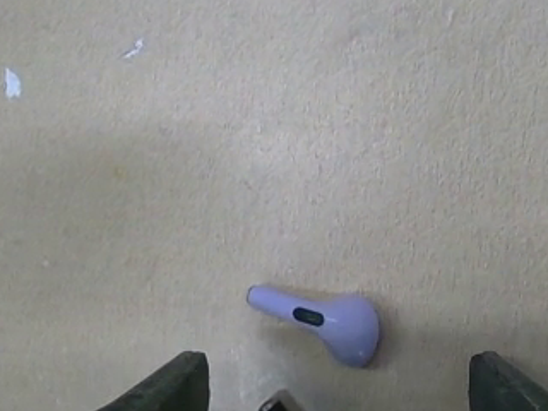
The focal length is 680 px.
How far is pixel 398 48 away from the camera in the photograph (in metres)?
0.149

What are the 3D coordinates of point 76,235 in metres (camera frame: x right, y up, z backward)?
(-0.051, -0.008, -0.183)

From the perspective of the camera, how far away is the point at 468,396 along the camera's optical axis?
14.8 cm

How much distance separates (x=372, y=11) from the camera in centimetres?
15.0

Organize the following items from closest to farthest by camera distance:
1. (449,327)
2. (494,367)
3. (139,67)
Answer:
1. (494,367)
2. (449,327)
3. (139,67)

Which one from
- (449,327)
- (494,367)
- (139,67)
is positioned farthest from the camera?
(139,67)

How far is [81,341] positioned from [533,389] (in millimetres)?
123

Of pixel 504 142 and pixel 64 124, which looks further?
pixel 64 124

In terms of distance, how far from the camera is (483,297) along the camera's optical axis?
14.5cm

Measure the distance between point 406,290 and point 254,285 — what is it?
0.124 ft

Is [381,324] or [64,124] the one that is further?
[64,124]

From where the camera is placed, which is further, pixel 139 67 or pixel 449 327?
pixel 139 67

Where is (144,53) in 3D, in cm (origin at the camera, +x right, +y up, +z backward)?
(-3.0, 3.6, -17.1)

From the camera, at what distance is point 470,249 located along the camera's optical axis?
14.6cm

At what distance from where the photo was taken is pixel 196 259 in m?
0.170

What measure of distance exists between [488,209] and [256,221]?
5.5 centimetres

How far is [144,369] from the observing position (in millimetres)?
179

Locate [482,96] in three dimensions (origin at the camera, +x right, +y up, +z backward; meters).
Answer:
(0.044, 0.023, -0.143)

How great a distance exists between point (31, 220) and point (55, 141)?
0.023m

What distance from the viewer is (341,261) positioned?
0.157 meters

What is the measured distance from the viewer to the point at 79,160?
0.591ft

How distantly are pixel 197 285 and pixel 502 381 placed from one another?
0.082m
